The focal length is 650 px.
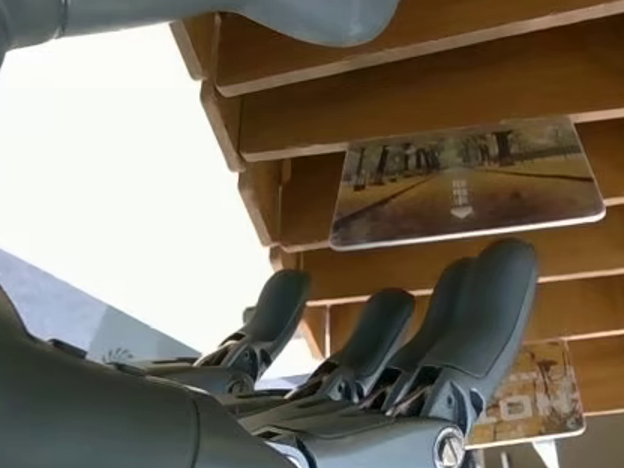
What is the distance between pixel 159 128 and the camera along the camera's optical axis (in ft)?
1.014

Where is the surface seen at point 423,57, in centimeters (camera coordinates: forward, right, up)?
(16.5, 2.9, 4.5)

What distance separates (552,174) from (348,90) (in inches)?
2.30

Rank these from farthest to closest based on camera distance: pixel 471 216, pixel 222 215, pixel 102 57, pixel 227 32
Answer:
pixel 222 215
pixel 102 57
pixel 227 32
pixel 471 216

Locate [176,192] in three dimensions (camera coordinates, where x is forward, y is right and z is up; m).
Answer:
(0.357, -0.070, 0.022)

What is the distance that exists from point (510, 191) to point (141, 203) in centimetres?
26.7

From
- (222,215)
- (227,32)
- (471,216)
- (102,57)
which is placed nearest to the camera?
(471,216)

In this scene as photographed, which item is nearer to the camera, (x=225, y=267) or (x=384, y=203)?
(x=384, y=203)

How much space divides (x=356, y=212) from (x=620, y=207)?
0.296 feet

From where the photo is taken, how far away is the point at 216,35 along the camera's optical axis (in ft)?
0.520

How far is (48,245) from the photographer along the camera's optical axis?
0.404 m

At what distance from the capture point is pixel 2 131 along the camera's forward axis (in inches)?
12.10

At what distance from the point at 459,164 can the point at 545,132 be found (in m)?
0.023

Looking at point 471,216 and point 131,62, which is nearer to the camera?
point 471,216

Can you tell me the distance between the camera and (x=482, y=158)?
14.5 cm

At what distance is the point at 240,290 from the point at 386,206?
0.343 m

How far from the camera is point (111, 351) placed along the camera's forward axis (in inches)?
60.72

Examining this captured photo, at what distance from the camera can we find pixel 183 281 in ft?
1.503

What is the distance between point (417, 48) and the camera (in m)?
0.142

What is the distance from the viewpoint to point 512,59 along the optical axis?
15.7 centimetres

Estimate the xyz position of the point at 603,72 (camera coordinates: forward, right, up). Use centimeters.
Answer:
(14.7, 6.9, 3.9)

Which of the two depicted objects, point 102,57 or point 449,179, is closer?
point 449,179
